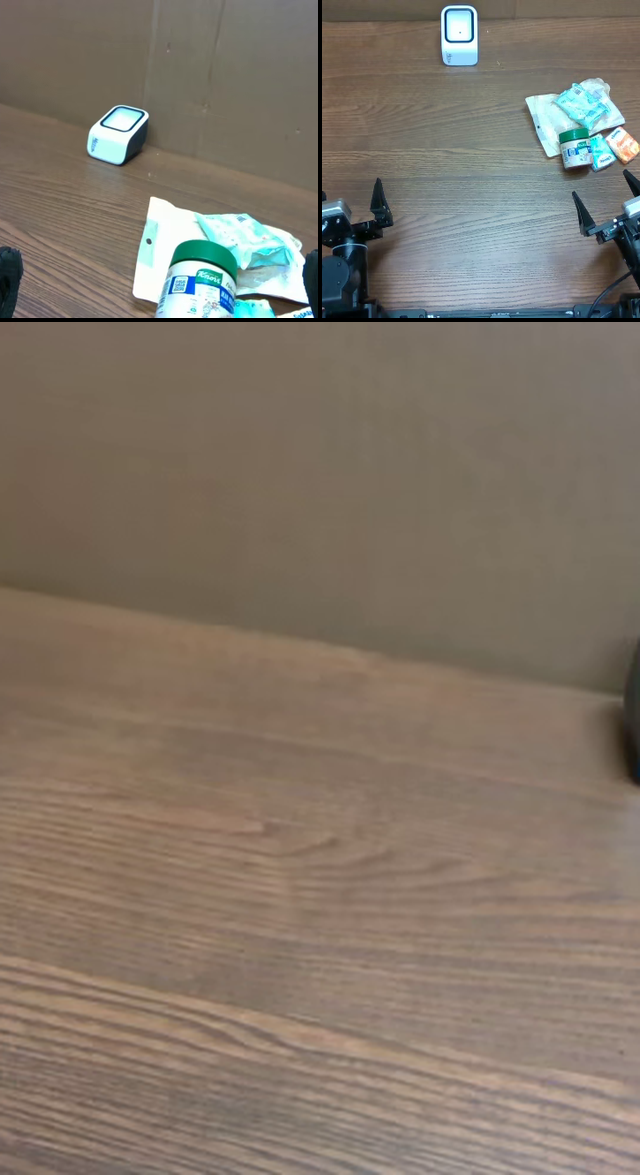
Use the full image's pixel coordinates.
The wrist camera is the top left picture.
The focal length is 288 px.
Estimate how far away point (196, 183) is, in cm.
55.2
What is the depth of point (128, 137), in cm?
55.4
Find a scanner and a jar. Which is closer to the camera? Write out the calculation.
Scanner: pixel (117, 135), depth ≈ 55.7 cm
Jar: pixel (196, 278), depth ≈ 24.3 cm
Comparison: 24.3 < 55.7
Answer: jar
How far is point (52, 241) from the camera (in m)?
0.358
